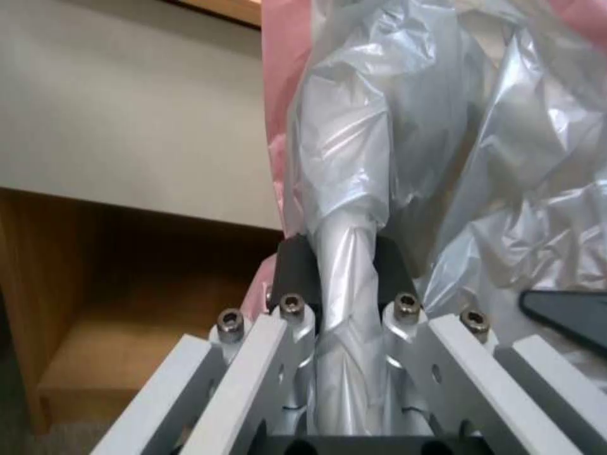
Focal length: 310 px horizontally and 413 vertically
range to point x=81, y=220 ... 0.451 m.
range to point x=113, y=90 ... 0.252 m.
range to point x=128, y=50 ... 0.242 m.
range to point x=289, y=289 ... 0.109 m.
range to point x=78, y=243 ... 0.447 m.
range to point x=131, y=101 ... 0.258 m.
